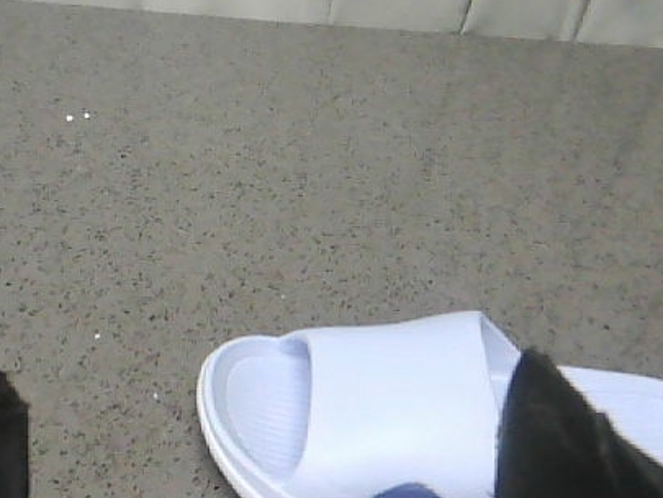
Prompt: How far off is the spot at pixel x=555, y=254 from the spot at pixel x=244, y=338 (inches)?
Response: Approximately 8.3 inches.

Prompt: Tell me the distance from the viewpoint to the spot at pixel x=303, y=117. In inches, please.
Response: Approximately 22.8 inches.

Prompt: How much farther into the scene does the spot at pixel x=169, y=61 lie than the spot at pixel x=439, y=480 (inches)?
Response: Approximately 12.3 inches.

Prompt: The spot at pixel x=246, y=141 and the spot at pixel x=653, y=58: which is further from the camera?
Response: The spot at pixel x=653, y=58.

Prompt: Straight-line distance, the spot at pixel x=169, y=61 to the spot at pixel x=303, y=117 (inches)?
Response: Approximately 5.0 inches.

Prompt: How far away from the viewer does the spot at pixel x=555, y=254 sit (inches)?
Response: Approximately 19.2 inches.

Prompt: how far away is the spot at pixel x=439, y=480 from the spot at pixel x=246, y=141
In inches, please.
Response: Approximately 11.9 inches.

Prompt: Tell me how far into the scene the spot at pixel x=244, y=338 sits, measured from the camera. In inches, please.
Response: Approximately 14.6 inches.

